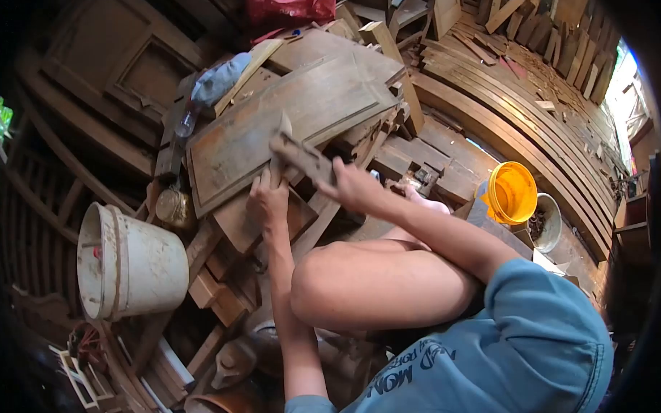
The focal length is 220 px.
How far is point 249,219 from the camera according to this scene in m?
0.48

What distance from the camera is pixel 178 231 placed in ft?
2.16

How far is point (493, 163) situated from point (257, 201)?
1362mm

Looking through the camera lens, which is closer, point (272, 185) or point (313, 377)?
point (313, 377)

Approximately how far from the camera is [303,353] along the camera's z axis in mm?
321

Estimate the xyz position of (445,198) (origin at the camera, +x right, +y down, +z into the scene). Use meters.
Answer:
(0.600, -0.039, 1.046)

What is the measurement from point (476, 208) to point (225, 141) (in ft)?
2.37

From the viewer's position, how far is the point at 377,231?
1089 mm

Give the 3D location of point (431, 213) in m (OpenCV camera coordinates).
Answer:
(0.152, 0.010, 0.312)

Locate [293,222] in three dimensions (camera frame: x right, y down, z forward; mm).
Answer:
(-76, 34, 460)

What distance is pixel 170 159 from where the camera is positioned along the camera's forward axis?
537 millimetres

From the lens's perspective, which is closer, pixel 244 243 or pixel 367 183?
pixel 367 183

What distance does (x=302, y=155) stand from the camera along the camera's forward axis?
0.44 meters

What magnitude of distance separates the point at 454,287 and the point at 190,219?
0.69 metres

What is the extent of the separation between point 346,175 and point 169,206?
0.51 metres

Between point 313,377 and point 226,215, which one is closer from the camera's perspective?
point 313,377

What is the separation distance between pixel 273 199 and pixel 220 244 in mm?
326

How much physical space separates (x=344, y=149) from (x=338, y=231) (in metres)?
0.58

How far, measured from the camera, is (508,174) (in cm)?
82.4

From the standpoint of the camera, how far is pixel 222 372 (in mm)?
505

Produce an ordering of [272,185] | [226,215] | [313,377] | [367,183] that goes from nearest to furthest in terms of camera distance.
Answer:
[313,377] < [367,183] < [272,185] < [226,215]

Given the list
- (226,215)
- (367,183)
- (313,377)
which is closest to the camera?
(313,377)

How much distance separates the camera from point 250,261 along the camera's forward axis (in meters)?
0.63
